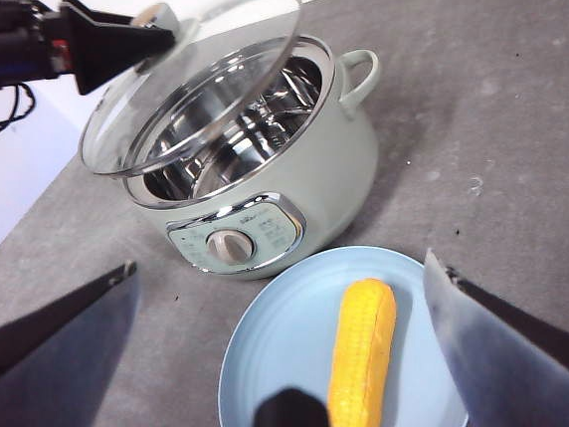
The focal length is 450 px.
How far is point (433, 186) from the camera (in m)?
0.429
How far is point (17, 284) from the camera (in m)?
0.666
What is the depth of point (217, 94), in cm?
47.6
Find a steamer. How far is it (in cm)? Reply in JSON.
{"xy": [325, 148], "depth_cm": 37.2}
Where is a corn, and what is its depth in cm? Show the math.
Pixel: (364, 347)
Opposite edges: (333, 349), (390, 357)
Span in the image = sqrt((390 - 333)^2 + (357 - 349)^2) = 58 px
Physical span: about 4.1 cm
Depth = focal length * physical span / span in the image = 450 * 4.1 / 58 = 31.8 cm
